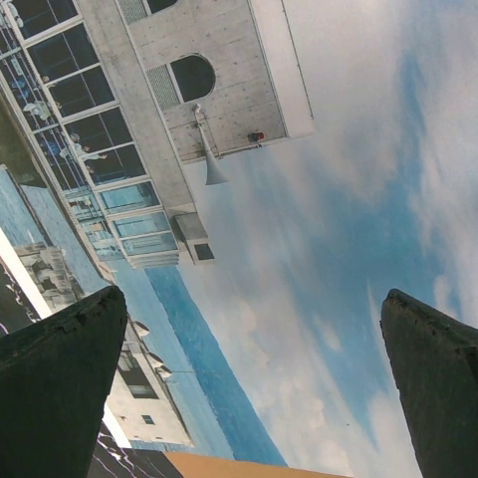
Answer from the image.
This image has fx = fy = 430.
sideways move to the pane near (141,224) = 5.8 centimeters left
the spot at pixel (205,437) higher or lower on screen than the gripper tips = lower
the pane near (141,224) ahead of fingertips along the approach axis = 6.8 centimeters
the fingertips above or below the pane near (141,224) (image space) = below
